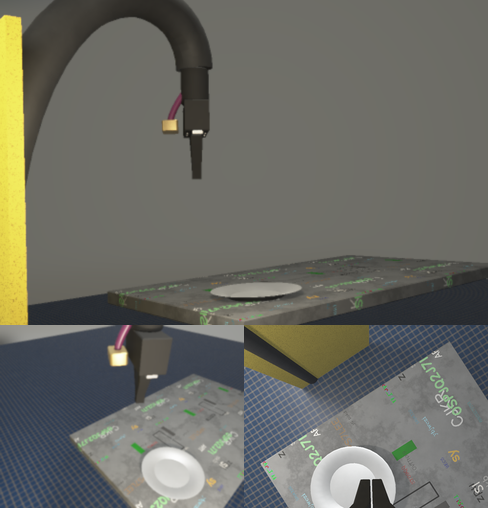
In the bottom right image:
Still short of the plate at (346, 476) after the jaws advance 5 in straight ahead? yep
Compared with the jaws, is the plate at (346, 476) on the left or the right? left
